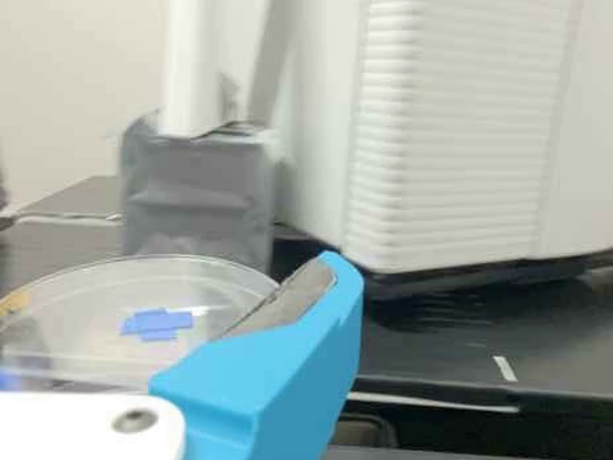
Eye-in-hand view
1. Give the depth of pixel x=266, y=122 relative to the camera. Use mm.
448 millimeters
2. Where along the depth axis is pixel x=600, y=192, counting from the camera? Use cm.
40.1 centimeters
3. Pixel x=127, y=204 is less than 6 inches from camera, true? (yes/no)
No
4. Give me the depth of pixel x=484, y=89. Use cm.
32.9 centimeters
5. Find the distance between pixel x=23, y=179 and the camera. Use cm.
99.6 centimeters
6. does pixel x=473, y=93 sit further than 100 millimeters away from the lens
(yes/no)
Yes
